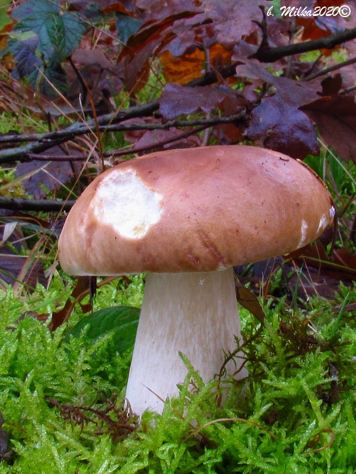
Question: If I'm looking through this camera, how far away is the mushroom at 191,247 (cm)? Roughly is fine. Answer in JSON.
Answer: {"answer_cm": 24}

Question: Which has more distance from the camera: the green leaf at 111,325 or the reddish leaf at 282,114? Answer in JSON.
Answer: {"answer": "green leaf"}

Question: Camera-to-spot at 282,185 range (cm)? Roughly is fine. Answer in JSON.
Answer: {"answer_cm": 25}

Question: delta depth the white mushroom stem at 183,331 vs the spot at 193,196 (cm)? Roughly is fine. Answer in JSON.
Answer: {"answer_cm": 4}

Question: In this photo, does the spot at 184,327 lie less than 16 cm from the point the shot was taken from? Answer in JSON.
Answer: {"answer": false}

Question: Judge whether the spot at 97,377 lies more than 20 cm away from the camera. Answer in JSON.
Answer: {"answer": true}

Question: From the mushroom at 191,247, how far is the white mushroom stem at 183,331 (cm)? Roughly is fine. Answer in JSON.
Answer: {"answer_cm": 6}

